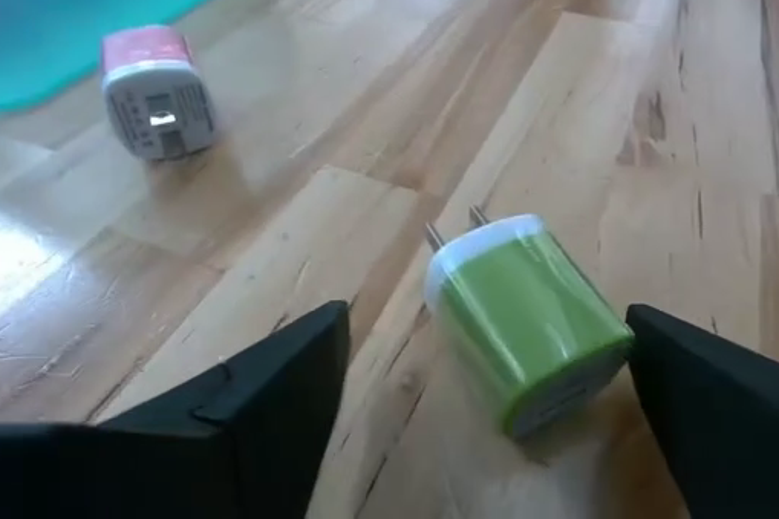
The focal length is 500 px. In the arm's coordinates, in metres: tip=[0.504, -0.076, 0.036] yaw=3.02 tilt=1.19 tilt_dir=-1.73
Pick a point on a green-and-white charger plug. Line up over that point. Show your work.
Green-and-white charger plug: pixel (530, 340)
Going straight down, the gripper lands at: (487, 334)
Gap right in the image ≈ 0.004 m
Gap up in the image ≈ -0.015 m
Image right, in the arm's axes = (cos(yaw), sin(yaw)) = (cos(3.02), sin(3.02)) = (-0.993, 0.121)
Image up, in the arm's axes = (-sin(yaw), cos(yaw)) = (-0.121, -0.993)
Move = gap right × image right + gap up × image up = 0.004 × (-0.993, 0.121) + (-0.015) × (-0.121, -0.993) = (-0.002, 0.015) m
Goal = tip + move = (0.504, -0.076) + (-0.002, 0.015) = (0.502, -0.061) m
Distance to move = √((-0.002)² + 0.015²) = 0.015 m
Lined up before the move (within 0.02 m)? 0.015 < 0.02, so yes
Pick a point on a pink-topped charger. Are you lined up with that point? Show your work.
Pink-topped charger: pixel (156, 94)
Going straight down, the gripper lands at: (487, 334)
Gap right in the image ≈ -0.099 m
Gap up in the image ≈ 0.074 m
Image right, in the arm's axes = (cos(yaw), sin(yaw)) = (cos(3.02), sin(3.02)) = (-0.993, 0.121)
Image up, in the arm's axes = (-sin(yaw), cos(yaw)) = (-0.121, -0.993)
Move = gap right × image right + gap up × image up = -0.099 × (-0.993, 0.121) + 0.074 × (-0.121, -0.993) = (0.089, -0.085) m
Goal = tip + move = (0.504, -0.076) + (0.089, -0.085) = (0.593, -0.161) m
Distance to move = √(0.089² + (-0.085)²) = 0.123 m
Lined up (within 0.02 m)? 0.123 ≥ 0.02, so no
